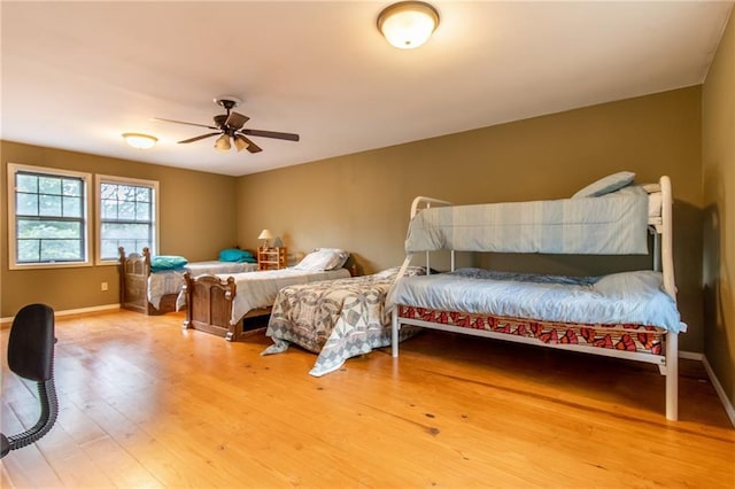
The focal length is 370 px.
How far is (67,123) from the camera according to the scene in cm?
396

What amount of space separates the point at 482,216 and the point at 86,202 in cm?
547

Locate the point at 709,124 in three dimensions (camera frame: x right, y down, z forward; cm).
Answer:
(260, -91, 281)

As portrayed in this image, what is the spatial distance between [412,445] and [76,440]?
1793 mm

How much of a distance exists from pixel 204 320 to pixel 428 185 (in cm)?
315

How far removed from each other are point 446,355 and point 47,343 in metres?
2.92

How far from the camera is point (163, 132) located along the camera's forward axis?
4301 mm

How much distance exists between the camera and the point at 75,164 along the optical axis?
5195 mm

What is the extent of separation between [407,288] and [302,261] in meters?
2.74

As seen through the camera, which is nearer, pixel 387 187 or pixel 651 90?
pixel 651 90

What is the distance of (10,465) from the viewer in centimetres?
175

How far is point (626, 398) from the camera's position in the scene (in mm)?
2484

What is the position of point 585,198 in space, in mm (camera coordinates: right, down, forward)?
(1616, -345, 2740)

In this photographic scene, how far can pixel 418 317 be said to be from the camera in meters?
3.27

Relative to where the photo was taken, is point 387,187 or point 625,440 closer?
point 625,440

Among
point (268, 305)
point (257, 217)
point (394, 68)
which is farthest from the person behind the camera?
point (257, 217)

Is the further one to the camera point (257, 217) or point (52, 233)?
point (257, 217)

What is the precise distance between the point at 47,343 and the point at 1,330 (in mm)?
4390

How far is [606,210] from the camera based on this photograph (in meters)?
2.61

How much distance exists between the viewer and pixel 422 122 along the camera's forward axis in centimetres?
404

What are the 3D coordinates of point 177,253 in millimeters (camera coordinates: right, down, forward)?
(-3243, 147, 6297)

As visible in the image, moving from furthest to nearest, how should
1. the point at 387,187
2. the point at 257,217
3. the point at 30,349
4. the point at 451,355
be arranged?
1. the point at 257,217
2. the point at 387,187
3. the point at 451,355
4. the point at 30,349

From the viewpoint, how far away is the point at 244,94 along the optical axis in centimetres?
324
